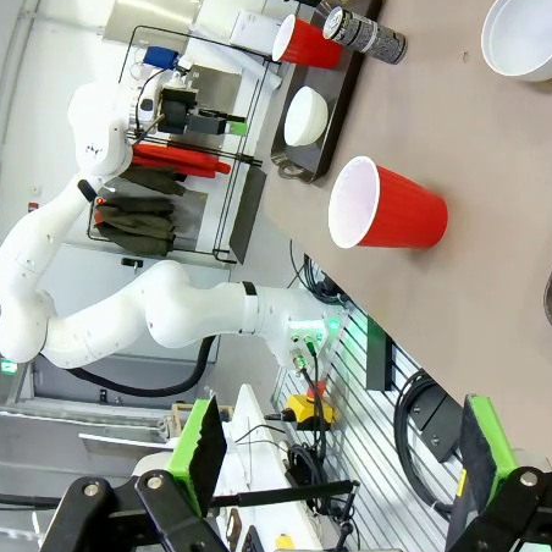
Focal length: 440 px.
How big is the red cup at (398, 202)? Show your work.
Real span ~ 13.0 cm
Edges: (330, 202), (443, 202)
Apparent span = 443 - 330 = 113 px
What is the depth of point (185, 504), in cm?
8.7
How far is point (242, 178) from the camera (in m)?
3.759
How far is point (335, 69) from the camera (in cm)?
76.4
